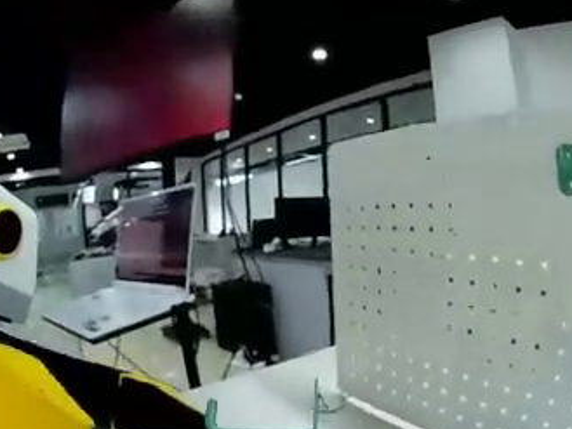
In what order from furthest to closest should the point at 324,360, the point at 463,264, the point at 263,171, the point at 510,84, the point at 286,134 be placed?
the point at 263,171 → the point at 286,134 → the point at 510,84 → the point at 324,360 → the point at 463,264

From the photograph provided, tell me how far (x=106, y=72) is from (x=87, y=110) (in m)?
0.110

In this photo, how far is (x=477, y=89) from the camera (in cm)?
236.8

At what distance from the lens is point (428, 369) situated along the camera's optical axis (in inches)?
14.56

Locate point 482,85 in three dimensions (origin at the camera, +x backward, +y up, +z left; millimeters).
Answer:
(-2324, 1016, -1394)

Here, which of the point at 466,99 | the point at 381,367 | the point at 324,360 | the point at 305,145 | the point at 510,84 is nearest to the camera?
the point at 381,367

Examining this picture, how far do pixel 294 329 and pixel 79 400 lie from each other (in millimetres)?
2425

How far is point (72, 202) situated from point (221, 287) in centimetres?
441.1

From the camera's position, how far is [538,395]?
0.256 m

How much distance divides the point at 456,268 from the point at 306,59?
402.3 centimetres

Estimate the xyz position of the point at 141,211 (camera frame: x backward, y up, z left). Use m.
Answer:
(-0.899, 0.020, 0.371)

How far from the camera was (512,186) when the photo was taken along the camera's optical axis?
29.3 centimetres

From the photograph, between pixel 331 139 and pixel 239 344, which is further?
pixel 331 139

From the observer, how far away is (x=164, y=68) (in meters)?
0.701

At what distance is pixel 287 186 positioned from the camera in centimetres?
560.9

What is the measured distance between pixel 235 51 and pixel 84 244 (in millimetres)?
5910

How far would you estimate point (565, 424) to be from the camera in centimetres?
22.5

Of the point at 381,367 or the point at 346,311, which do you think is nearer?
the point at 381,367

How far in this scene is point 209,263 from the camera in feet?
18.023

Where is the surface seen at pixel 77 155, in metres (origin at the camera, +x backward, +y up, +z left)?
(-0.845, 0.176, 0.543)

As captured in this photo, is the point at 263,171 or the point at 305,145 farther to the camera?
the point at 263,171

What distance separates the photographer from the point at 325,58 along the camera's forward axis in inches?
139.58
